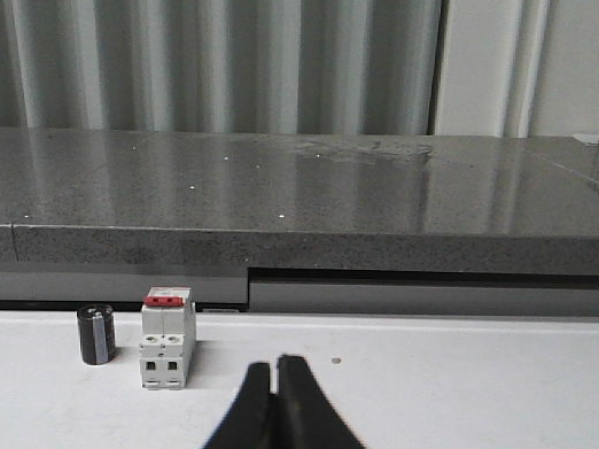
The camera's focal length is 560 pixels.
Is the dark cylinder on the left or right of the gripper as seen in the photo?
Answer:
left
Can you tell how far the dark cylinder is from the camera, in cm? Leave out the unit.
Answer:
47.7
